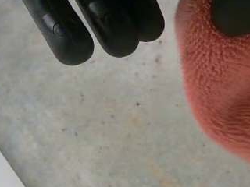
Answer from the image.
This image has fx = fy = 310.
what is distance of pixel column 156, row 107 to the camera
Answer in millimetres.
627 mm
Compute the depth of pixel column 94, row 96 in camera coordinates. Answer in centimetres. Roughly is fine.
71 cm
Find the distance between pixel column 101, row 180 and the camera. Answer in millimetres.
642 mm
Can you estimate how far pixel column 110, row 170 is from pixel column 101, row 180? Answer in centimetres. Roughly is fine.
3 cm
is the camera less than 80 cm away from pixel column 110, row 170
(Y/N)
Y
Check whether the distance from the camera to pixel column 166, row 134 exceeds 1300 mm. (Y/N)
N
